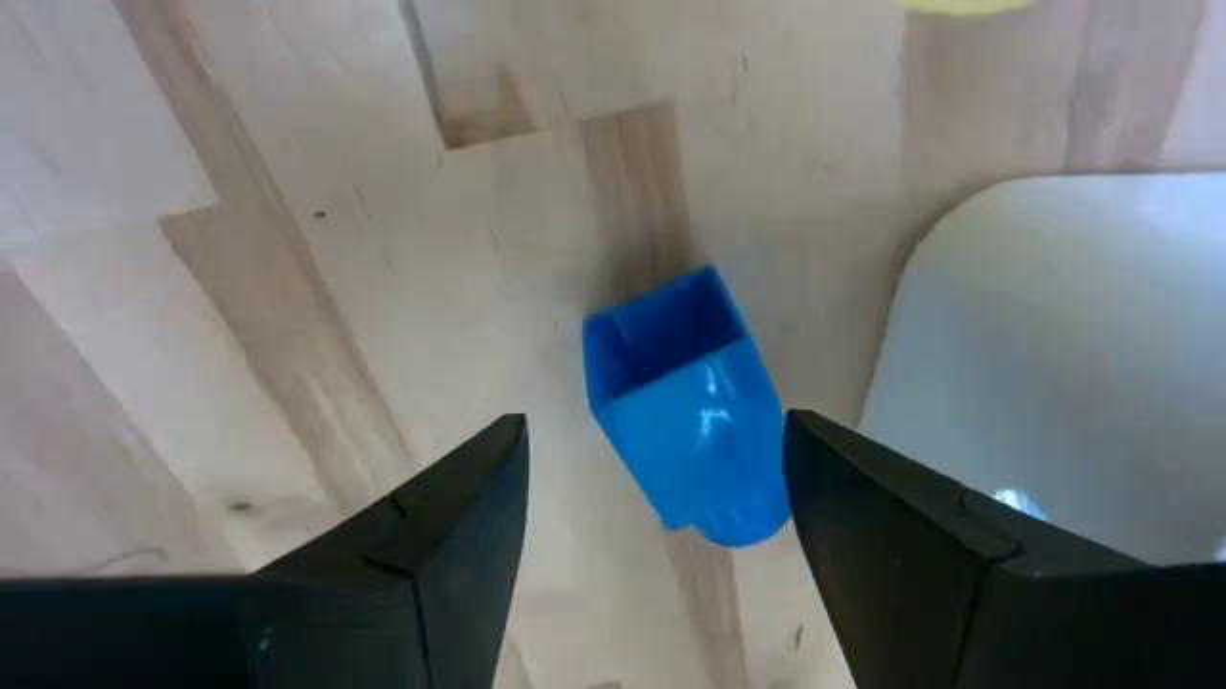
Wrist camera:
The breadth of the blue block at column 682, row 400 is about 3.2 centimetres.
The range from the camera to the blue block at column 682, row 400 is 11.4 centimetres.
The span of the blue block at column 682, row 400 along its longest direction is 5.8 centimetres.
